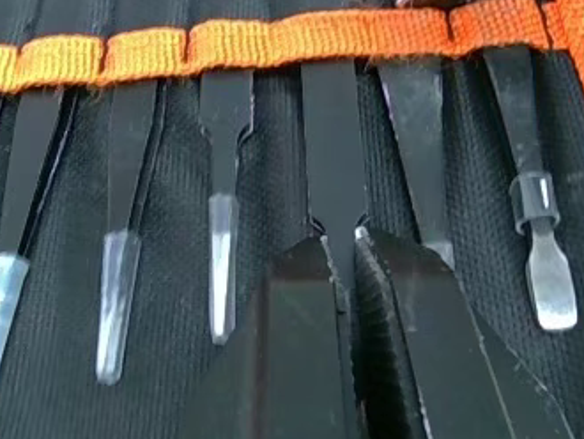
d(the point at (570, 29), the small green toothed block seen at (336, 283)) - No small green toothed block visible
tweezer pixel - (333, 126)
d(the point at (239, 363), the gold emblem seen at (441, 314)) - No gold emblem visible
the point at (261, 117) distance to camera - 12.2 cm
